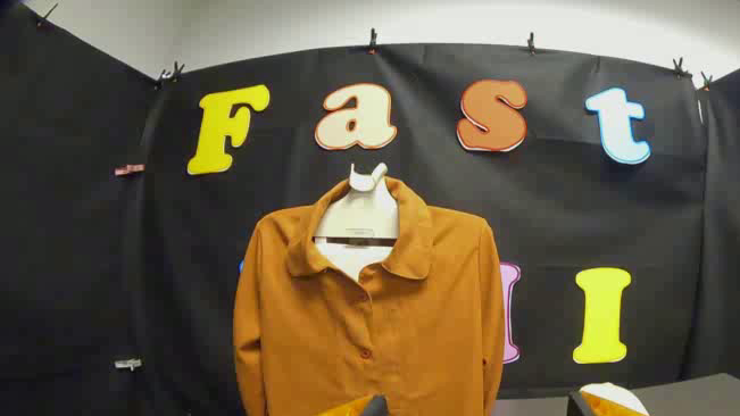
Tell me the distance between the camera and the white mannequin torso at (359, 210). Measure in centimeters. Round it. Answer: 59
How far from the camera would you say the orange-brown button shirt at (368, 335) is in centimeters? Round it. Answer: 51
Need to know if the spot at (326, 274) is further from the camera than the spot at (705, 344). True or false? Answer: false
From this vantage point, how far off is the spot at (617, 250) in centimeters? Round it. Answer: 82
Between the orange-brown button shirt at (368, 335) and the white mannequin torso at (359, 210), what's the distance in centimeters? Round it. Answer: 22
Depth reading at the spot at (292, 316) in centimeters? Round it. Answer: 55
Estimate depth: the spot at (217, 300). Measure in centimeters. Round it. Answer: 98
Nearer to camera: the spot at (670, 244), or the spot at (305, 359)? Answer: spot at (305, 359)
